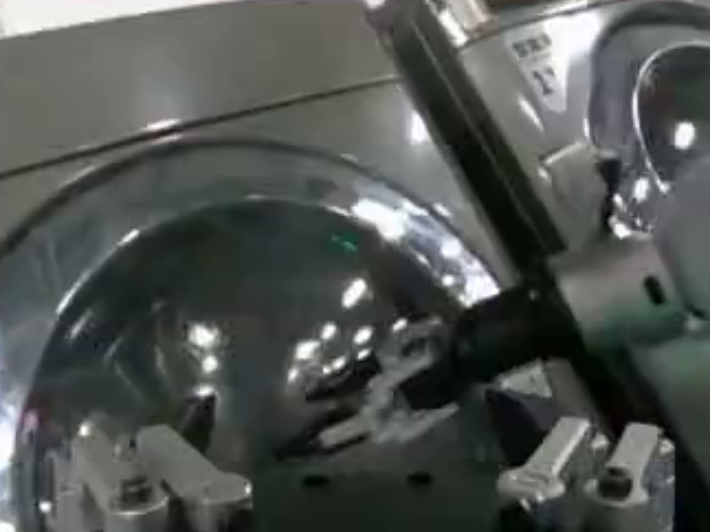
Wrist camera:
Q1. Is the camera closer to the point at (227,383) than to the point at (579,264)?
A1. No

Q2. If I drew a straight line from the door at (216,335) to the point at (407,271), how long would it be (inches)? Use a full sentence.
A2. A straight line from the door at (216,335) to the point at (407,271) would be 7.5 in long.

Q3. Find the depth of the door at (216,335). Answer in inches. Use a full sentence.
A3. In camera coordinates, the door at (216,335) has a depth of 24.7 in.

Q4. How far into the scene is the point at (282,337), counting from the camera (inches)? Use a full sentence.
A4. The distance between the lens and the point at (282,337) is 25.7 in.

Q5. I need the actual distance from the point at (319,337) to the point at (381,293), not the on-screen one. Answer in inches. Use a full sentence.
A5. The 3D distance between the point at (319,337) and the point at (381,293) comes to 2.9 in.

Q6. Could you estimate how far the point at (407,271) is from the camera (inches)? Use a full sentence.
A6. Judging by eye, the point at (407,271) is 27.3 in from the camera.

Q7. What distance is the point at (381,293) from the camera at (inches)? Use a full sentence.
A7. In this image, the depth of the point at (381,293) is roughly 27.3 in.

